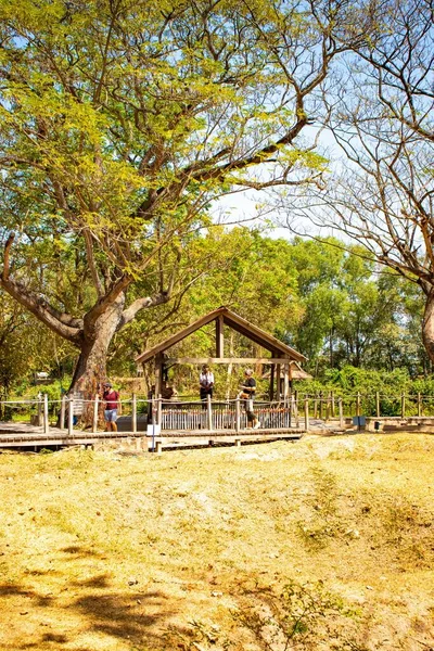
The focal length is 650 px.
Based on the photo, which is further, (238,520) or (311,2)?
(311,2)

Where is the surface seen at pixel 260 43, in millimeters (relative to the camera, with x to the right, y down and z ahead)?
(1424, -9125, 20969)

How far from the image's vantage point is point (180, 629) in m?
6.86

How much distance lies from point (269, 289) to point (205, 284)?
22.9 ft

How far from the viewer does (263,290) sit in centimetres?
3788

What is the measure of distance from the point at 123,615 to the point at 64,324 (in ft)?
54.4

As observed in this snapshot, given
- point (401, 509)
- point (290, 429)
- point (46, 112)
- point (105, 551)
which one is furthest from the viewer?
point (290, 429)

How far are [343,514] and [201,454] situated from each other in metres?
6.56

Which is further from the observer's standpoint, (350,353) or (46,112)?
(350,353)

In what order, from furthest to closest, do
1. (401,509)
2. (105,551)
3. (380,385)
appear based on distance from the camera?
1. (380,385)
2. (401,509)
3. (105,551)

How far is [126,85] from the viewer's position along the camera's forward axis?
68.5 feet

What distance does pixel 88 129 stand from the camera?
17.9 m

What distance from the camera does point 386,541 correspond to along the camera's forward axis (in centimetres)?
1083

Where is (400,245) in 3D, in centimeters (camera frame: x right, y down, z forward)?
(583, -253, 2050)

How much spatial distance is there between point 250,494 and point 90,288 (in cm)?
3143

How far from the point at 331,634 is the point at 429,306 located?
1566 centimetres

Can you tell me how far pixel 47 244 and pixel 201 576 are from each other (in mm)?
18843

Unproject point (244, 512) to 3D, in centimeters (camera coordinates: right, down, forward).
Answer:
(52, 352, 1216)

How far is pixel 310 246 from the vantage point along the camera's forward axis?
59.2 m

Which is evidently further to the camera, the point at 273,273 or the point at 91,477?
the point at 273,273

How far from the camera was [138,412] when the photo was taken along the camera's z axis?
108ft

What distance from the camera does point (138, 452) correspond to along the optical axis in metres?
18.8

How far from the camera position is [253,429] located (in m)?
21.1
